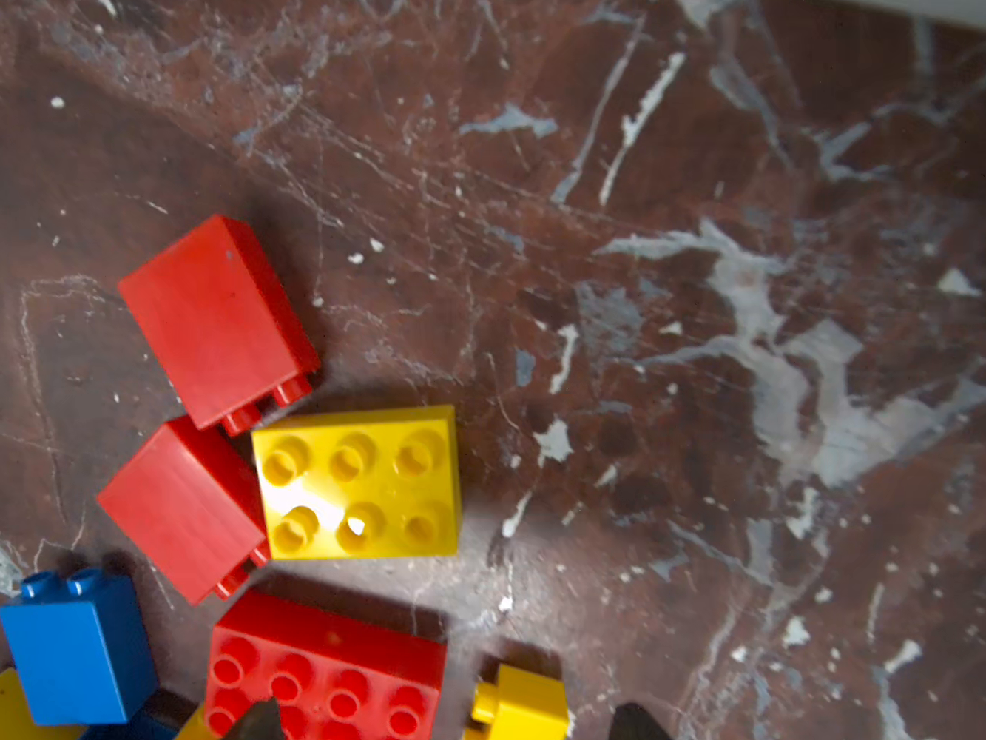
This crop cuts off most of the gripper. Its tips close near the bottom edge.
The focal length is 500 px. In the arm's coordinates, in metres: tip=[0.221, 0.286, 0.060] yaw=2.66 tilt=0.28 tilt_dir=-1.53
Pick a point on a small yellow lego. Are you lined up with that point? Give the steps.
Small yellow lego: at (517, 733)
Where the gripper would land: (461, 581)
Error right in the picture ≈ 0.017 m
Error up in the picture ≈ -0.033 m
Picture right, in the arm's axes = (cos(yaw), sin(yaw)) = (cos(2.66), sin(2.66)) = (-0.886, 0.463)
Picture up, in the arm's axes = (-sin(yaw), cos(yaw)) = (-0.463, -0.886)
Move = error right * picture right + error up * picture up = 0.017 * (-0.886, 0.463) + (-0.033) * (-0.463, -0.886) = (0.000, 0.037) m
Goal = tip + move = (0.221, 0.286) + (0.000, 0.037) = (0.221, 0.323) m
Length of the move = sqrt(0.000^2 + 0.037^2) = 0.037 m
Lined up (within 0.02 m)? 0.037 >= 0.02, so no
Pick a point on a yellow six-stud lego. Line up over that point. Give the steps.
Yellow six-stud lego: at (359, 482)
Where the gripper would land: (461, 581)
Error right in the picture ≈ -0.023 m
Error up in the picture ≈ 0.034 m
Picture right, in the arm's axes = (cos(yaw), sin(yaw)) = (cos(2.66), sin(2.66)) = (-0.886, 0.463)
Picture up, in the arm's axes = (-sin(yaw), cos(yaw)) = (-0.463, -0.886)
Move = error right * picture right + error up * picture up = -0.023 * (-0.886, 0.463) + 0.034 * (-0.463, -0.886) = (0.005, -0.041) m
Goal = tip + move = (0.221, 0.286) + (0.005, -0.041) = (0.226, 0.245) m
Length of the move = sqrt(0.005^2 + (-0.041)^2) = 0.041 m
Lined up before moving (within 0.02 m)? 0.041 >= 0.02, so no
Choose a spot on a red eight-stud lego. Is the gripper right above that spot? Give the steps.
Red eight-stud lego: at (326, 687)
Where the gripper would land: (461, 581)
Error right in the picture ≈ -0.034 m
Error up in the picture ≈ -0.023 m
Picture right, in the arm's axes = (cos(yaw), sin(yaw)) = (cos(2.66), sin(2.66)) = (-0.886, 0.463)
Picture up, in the arm's axes = (-sin(yaw), cos(yaw)) = (-0.463, -0.886)
Move = error right * picture right + error up * picture up = -0.034 * (-0.886, 0.463) + (-0.023) * (-0.463, -0.886) = (0.041, 0.005) m
Goal = tip + move = (0.221, 0.286) + (0.041, 0.005) = (0.262, 0.291) m
Length of the move = sqrt(0.041^2 + 0.005^2) = 0.041 m
Lined up (within 0.02 m)? 0.041 >= 0.02, so no
